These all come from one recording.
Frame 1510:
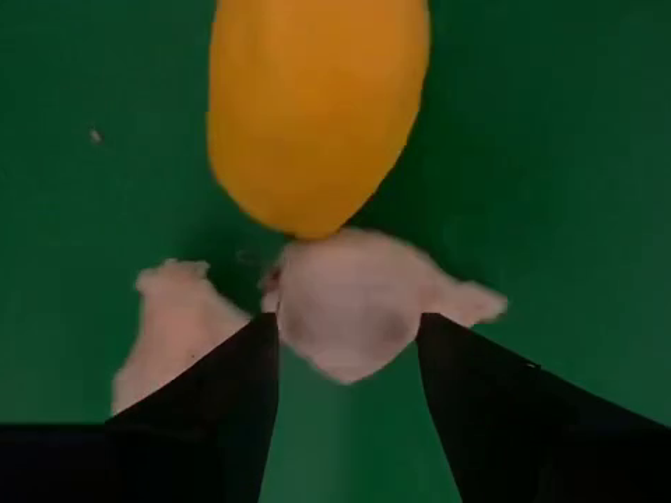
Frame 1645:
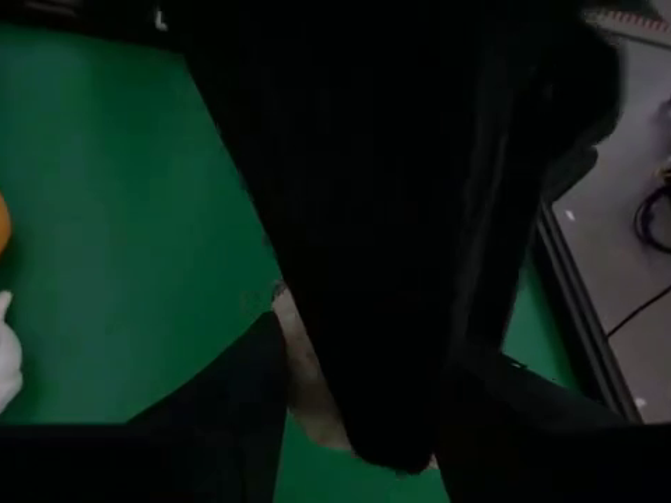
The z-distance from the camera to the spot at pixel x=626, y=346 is 60.8 inches.
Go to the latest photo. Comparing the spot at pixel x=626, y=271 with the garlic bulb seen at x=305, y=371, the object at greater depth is the spot at pixel x=626, y=271.
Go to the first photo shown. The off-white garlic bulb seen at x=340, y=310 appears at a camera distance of 4.6 inches.
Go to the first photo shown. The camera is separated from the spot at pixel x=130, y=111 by 5.3 inches.
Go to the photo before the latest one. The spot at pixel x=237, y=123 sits 3.4 inches from the camera.
